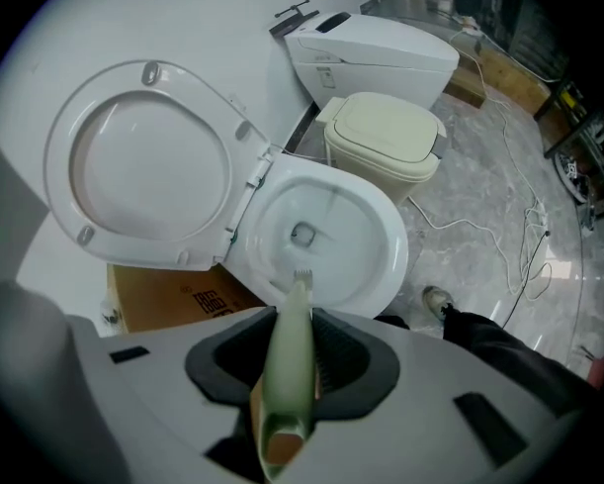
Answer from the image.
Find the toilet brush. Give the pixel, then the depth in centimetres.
[293, 364], 7.3 centimetres

